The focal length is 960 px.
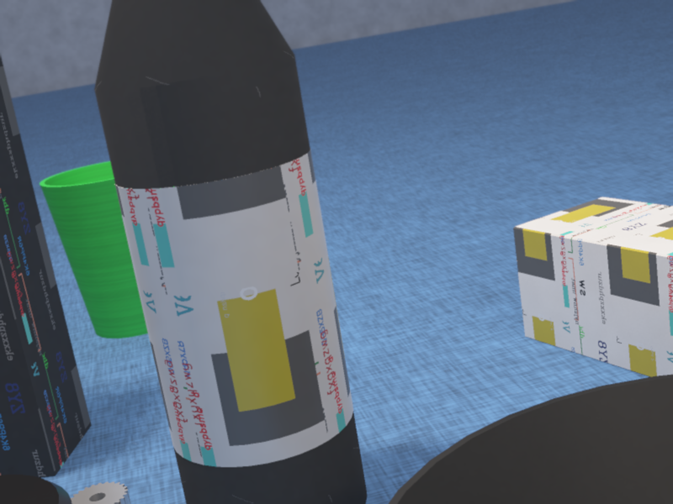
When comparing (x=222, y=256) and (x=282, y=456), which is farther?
(x=282, y=456)

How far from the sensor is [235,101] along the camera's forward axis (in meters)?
0.333

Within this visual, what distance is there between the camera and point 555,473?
1.169ft

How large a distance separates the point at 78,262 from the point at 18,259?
189 millimetres

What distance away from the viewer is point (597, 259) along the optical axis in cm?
48.5

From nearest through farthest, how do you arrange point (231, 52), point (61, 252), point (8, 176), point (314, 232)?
point (231, 52) → point (314, 232) → point (8, 176) → point (61, 252)

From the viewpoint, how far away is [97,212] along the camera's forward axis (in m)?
0.628

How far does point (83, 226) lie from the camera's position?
2.078ft

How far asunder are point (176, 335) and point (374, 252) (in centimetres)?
42.6

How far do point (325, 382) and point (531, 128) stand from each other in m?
0.895

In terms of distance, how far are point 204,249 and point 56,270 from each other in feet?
1.901

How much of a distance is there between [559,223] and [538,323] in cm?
5.8

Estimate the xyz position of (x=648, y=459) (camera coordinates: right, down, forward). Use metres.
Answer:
(0.117, 0.078, 0.363)

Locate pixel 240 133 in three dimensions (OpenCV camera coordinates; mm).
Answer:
(-34, -41, 336)

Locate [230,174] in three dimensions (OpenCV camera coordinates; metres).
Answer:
(-0.037, -0.027, 0.337)

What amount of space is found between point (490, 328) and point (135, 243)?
27.7cm

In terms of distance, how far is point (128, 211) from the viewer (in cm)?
35.5

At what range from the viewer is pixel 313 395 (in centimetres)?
36.8

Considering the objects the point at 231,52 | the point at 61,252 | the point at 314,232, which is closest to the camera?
the point at 231,52

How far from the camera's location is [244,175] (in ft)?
1.112

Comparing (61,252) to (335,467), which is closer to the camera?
(335,467)

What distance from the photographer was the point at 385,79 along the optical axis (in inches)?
81.90

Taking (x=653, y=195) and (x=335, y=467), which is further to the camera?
(x=653, y=195)
